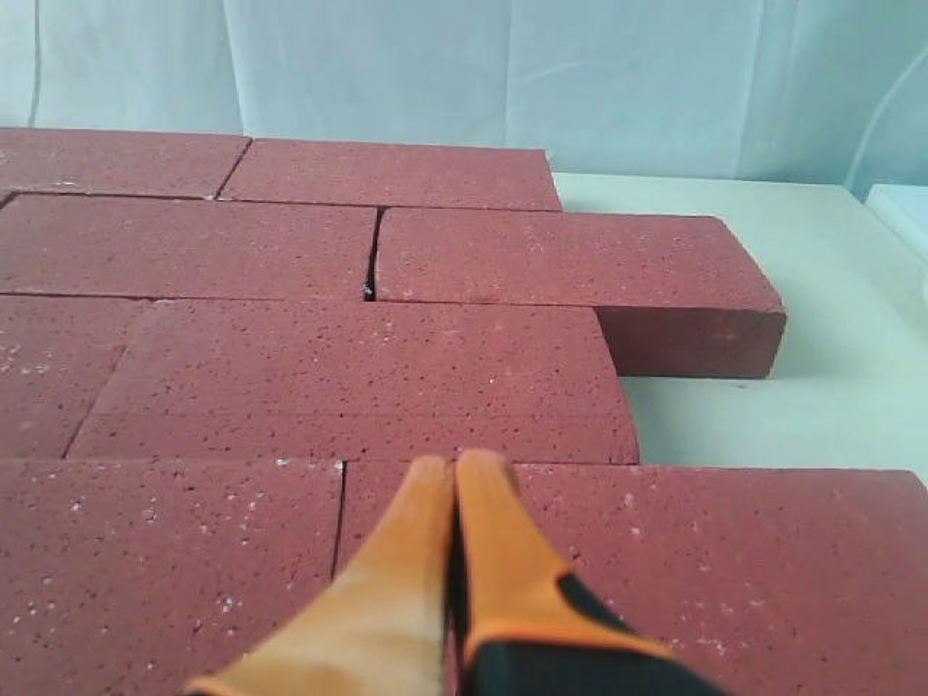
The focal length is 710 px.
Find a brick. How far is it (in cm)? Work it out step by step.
Location: (688, 308)
Edges: (375, 286), (778, 299)
Size in pixels = √((778 - 375)² + (299 - 286)²) = 403 px
Real size ≈ 23.0 cm
Depth = focal length × real size / size in pixels = 710 × 23.0 / 403 = 40.5 cm
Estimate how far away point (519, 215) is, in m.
0.486
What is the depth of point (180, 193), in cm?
48.6
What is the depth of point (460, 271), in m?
0.420
